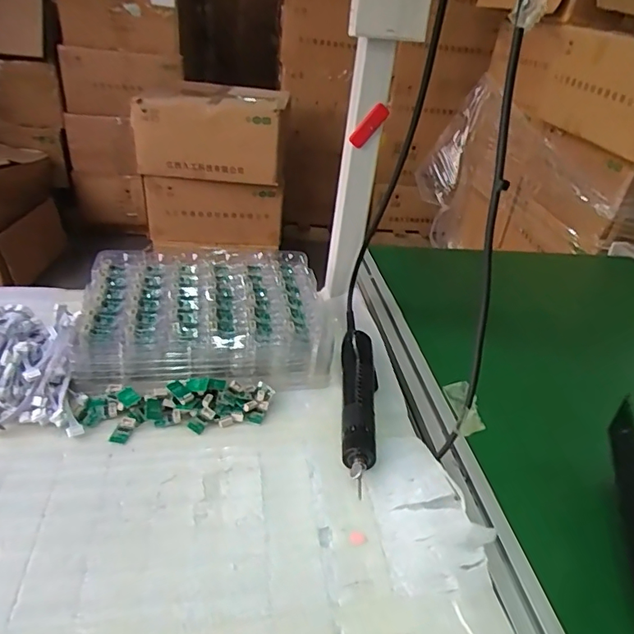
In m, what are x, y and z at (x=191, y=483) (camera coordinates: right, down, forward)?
(-0.115, 0.152, 0.460)

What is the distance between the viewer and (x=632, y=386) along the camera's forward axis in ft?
3.716

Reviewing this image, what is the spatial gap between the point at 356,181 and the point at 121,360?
0.392 metres

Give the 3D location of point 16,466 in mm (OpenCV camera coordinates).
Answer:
(-272, 136, 454)

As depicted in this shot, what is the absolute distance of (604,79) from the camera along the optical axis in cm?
152.9

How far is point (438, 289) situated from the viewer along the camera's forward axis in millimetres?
962

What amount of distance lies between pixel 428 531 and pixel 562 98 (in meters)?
1.771

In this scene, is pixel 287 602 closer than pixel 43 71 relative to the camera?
Yes

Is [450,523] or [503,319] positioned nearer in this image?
[450,523]

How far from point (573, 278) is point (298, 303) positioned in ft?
2.761

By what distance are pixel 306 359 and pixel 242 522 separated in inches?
7.85

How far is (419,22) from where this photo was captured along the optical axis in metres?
0.575

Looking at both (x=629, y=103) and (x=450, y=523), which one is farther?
(x=629, y=103)

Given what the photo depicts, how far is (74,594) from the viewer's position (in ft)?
1.207

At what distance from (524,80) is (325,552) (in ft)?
6.720

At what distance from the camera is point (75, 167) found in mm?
2511

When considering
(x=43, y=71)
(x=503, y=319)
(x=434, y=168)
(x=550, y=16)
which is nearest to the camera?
(x=503, y=319)

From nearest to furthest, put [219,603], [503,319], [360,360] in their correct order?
1. [219,603]
2. [360,360]
3. [503,319]

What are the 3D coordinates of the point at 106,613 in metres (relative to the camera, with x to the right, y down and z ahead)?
(-0.150, 0.211, 0.358)

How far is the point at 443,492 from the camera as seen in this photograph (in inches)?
18.39

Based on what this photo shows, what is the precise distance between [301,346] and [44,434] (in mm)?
275

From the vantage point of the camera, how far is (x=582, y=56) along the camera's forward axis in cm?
166.3

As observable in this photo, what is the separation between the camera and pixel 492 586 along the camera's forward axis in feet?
1.314
